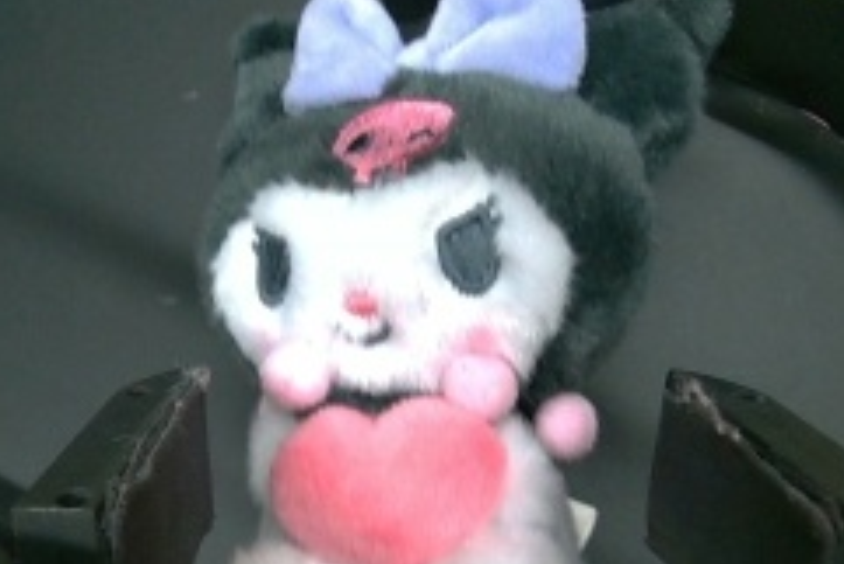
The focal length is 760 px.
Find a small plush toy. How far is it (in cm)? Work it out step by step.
Pixel: (425, 243)
Endpoints: (212, 293), (594, 363)
Size in pixels = sqrt((594 - 212)^2 + (363 - 293)^2) = 388 px
True size: about 6.0 cm
Depth = focal length * true size / size in pixels = 760 * 6.0 / 388 = 11.8 cm
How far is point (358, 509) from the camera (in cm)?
9.8
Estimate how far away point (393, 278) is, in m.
0.109
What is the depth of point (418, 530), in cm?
9.7
